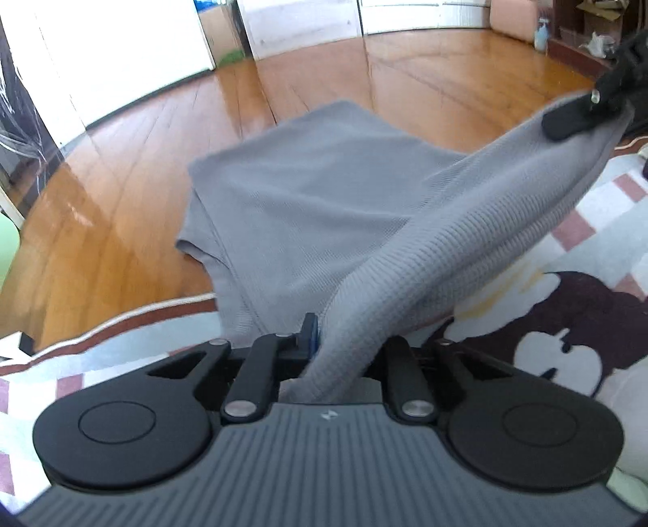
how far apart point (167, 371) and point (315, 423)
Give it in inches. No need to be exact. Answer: 2 in
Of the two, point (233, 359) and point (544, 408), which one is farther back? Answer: point (233, 359)
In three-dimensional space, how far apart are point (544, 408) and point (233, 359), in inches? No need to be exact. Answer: 4 in
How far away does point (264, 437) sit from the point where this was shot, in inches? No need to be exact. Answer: 2 in
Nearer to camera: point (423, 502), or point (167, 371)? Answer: point (423, 502)
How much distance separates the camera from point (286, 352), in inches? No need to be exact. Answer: 4 in
